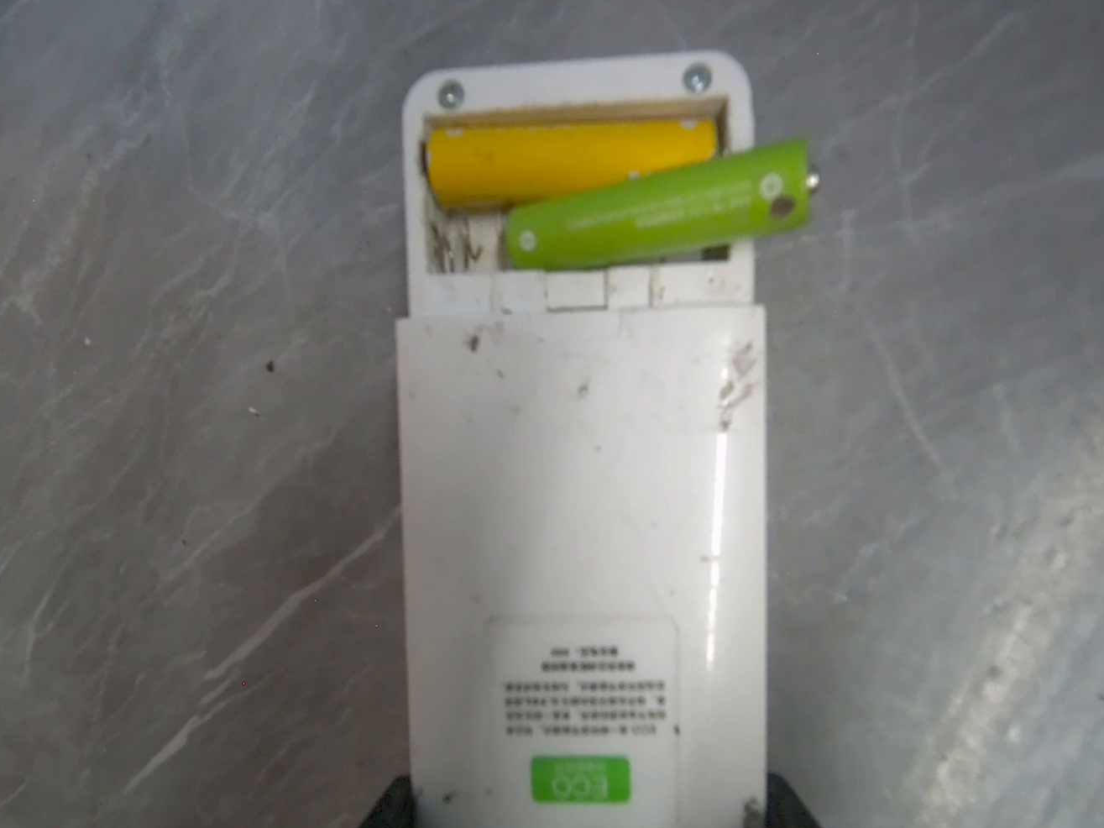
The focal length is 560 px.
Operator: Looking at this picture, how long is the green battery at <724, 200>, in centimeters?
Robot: close to 4.4 centimeters
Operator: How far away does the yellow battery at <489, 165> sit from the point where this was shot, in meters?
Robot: 0.085 meters or so.
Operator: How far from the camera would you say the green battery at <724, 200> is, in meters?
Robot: Looks like 0.077 meters.
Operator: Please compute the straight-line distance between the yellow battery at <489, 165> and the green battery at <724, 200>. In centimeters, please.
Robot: Estimated: 3.5 centimeters.
